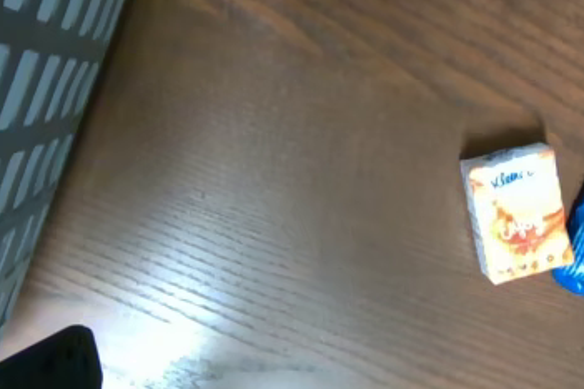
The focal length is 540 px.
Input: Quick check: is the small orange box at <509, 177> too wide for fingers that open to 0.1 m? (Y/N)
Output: N
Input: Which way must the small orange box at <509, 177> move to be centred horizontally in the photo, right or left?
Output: Left
